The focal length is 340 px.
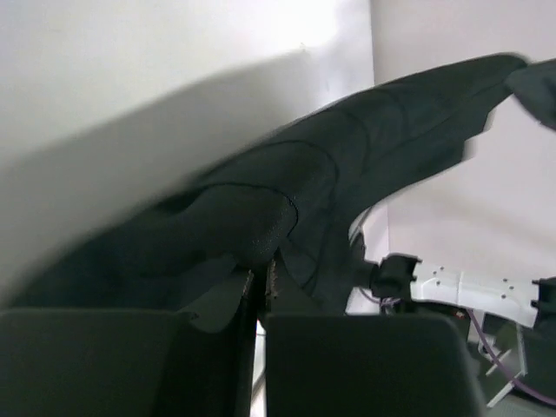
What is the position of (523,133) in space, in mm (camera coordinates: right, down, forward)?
(497, -159, 683)

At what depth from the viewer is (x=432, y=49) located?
26.95 inches

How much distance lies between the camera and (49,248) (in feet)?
0.792

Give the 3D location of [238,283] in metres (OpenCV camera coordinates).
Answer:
(-0.011, 0.021, 0.099)

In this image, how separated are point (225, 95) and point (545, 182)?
0.712 metres

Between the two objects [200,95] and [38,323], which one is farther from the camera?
[200,95]

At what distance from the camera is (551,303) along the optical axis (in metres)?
0.525

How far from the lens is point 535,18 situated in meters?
0.582

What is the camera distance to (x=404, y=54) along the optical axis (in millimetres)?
714

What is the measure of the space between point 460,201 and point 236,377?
35.05 inches

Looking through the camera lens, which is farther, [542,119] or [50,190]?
[542,119]

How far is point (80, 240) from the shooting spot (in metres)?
0.259

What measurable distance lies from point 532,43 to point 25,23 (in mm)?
747

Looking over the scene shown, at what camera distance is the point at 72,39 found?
23.5 centimetres

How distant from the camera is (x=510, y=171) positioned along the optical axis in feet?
2.414

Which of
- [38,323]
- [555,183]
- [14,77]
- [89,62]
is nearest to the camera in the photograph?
[38,323]

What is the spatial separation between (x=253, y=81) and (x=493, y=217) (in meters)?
0.700

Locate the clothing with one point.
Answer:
(347,165)
